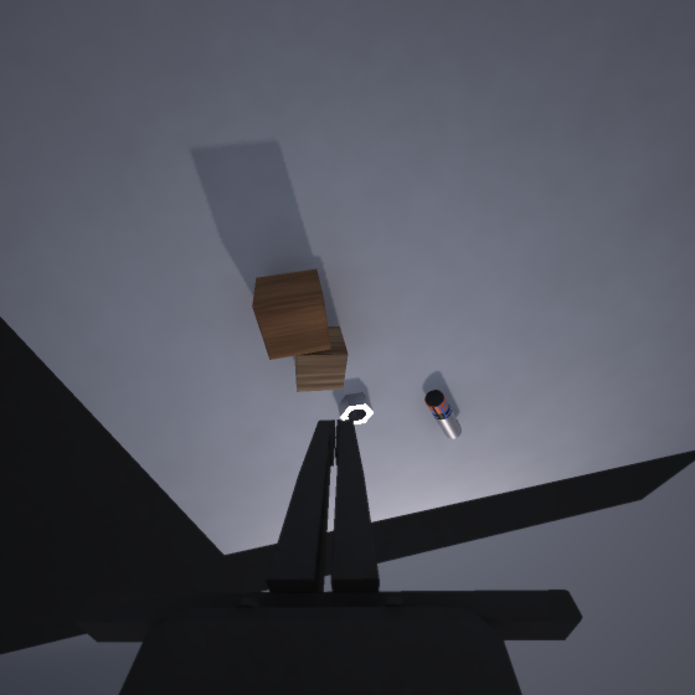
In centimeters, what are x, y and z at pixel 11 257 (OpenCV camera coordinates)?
(-16.6, -4.4, 14.2)

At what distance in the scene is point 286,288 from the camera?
157mm

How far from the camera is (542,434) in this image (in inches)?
14.40

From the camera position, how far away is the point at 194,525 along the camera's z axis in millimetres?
2261

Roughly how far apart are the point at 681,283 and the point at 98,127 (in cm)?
40.5

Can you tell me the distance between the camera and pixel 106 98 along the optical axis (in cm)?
11.5

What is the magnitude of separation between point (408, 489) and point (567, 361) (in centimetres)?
24.8

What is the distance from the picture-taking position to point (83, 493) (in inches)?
69.24

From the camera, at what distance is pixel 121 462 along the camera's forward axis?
1.648 meters

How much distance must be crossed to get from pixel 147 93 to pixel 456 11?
0.130m

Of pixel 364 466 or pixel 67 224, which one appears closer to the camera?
pixel 67 224

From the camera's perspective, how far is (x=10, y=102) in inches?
4.37

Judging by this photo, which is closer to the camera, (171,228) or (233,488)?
(171,228)

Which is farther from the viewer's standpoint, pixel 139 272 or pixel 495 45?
pixel 139 272

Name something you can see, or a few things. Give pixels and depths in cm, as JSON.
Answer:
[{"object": "block", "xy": [323, 365], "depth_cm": 18.2}, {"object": "battery", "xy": [443, 413], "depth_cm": 26.3}, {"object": "nut", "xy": [354, 403], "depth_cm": 24.1}]

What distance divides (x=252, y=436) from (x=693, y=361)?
18.98 inches

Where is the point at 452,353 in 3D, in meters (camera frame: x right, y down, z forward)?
(0.088, 0.005, 0.243)

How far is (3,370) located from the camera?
1.173 meters
